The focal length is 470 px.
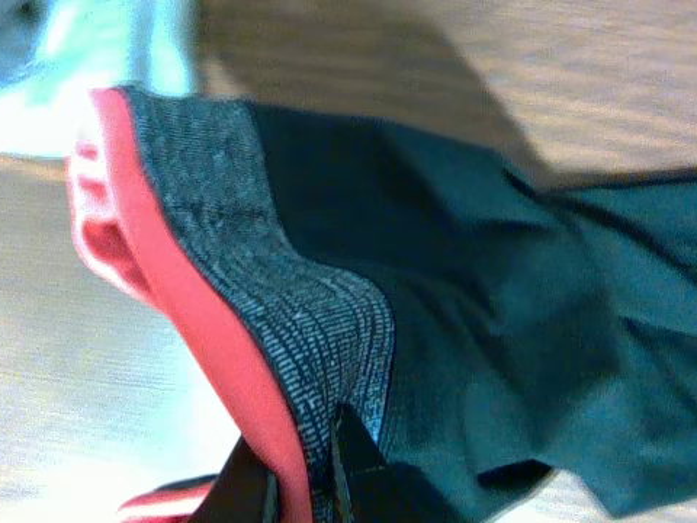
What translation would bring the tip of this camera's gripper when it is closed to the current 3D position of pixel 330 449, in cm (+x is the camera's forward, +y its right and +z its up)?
(-1.6, 0.6, 0.3)

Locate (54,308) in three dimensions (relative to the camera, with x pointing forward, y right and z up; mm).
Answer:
(244, -161, -26)

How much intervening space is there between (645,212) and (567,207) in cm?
3.9

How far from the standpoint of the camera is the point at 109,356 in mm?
250

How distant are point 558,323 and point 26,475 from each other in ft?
1.030

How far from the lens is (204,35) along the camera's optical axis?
228 mm

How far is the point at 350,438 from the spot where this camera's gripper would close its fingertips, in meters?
0.022

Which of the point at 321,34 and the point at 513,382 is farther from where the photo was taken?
the point at 513,382

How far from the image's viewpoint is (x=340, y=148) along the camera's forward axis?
238 mm

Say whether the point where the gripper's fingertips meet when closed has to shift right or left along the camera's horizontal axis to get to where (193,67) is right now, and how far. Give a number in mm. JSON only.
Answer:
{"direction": "left", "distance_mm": 62}

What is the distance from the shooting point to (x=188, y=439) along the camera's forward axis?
260mm

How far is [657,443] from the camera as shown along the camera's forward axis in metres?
0.269

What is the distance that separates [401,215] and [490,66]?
85mm

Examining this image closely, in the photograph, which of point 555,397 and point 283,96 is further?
point 555,397

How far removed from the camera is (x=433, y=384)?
25.1 cm

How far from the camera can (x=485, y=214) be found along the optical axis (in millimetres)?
249

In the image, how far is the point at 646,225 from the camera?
25.6 centimetres

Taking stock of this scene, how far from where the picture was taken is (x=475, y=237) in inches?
9.93

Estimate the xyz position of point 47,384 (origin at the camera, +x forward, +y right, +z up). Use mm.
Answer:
(251, -170, -69)

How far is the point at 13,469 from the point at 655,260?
1.228 feet

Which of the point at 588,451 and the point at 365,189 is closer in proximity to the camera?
the point at 365,189

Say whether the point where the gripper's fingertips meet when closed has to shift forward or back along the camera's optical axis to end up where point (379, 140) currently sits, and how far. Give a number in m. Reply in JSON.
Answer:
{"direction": "forward", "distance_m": 0.146}

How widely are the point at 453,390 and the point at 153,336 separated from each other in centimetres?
16.5

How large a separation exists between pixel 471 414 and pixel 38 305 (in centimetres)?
24.3

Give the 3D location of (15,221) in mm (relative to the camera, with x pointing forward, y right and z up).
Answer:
(236, -178, 21)
